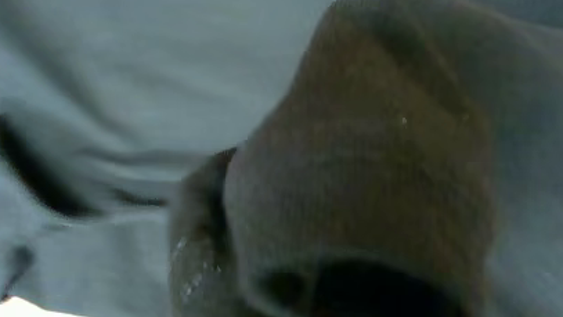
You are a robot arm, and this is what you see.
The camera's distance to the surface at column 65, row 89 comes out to 9 inches.
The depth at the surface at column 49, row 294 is 10 inches.
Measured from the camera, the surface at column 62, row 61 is 9 inches away.
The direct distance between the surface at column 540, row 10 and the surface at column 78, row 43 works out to 8 inches.
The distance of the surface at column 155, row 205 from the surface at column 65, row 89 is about 3 inches.
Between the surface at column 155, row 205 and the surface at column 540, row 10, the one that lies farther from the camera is the surface at column 155, row 205.
